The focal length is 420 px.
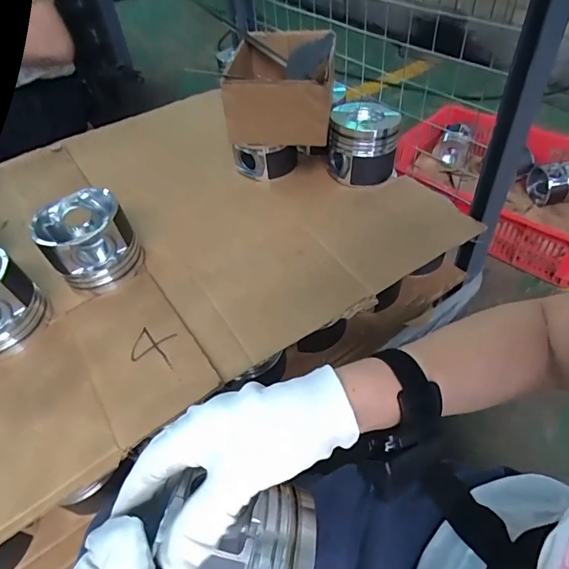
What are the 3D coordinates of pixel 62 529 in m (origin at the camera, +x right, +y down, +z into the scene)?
(-0.255, 0.282, 0.481)

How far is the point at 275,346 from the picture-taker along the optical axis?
50.1 cm

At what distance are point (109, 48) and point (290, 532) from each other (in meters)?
1.53

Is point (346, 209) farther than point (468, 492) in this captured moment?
Yes

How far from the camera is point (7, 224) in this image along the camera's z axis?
26.96 inches

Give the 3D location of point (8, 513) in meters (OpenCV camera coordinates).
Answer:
(-0.264, 0.219, 0.399)

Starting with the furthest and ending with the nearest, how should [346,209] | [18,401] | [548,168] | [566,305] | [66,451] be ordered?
[548,168], [346,209], [18,401], [66,451], [566,305]

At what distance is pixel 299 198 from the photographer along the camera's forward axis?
700mm

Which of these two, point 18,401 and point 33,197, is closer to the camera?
point 18,401

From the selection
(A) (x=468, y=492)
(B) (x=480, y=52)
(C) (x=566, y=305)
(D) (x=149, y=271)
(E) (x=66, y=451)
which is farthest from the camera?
(B) (x=480, y=52)

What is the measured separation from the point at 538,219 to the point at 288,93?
98.8cm

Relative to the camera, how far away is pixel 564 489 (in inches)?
14.90

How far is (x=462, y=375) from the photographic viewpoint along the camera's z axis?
31.5cm

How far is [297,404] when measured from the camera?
0.27 meters

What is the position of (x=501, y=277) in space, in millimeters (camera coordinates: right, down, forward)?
(573, -18, 1104)

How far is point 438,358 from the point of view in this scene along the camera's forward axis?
318 mm

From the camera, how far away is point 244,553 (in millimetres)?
251

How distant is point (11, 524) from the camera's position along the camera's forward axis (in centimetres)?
39.1

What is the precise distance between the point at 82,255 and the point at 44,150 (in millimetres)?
421

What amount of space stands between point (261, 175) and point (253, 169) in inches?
0.77

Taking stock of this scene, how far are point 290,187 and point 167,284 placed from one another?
270 millimetres

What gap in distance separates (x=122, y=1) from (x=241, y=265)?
7.988 feet
